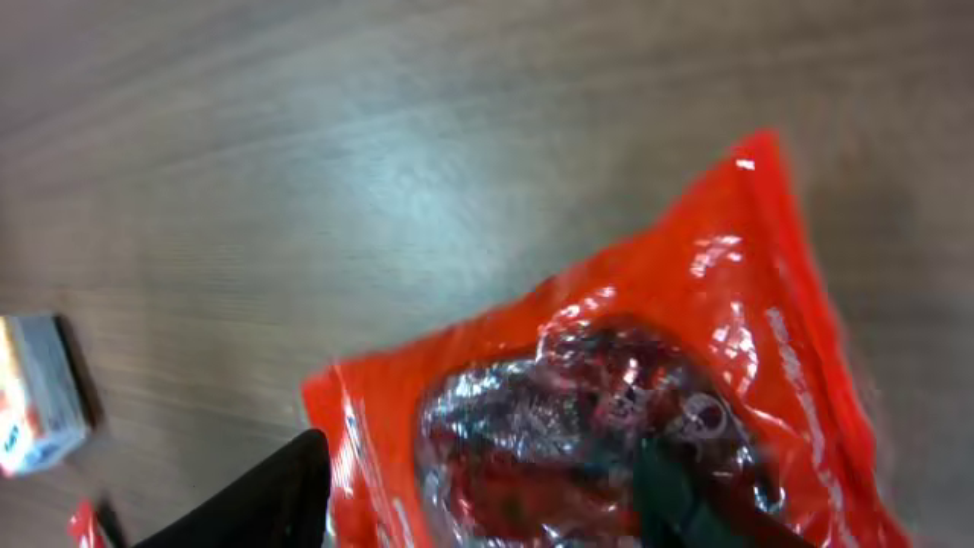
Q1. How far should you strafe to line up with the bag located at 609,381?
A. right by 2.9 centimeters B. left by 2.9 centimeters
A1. A

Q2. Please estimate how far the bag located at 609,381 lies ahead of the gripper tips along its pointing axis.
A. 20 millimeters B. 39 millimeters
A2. A

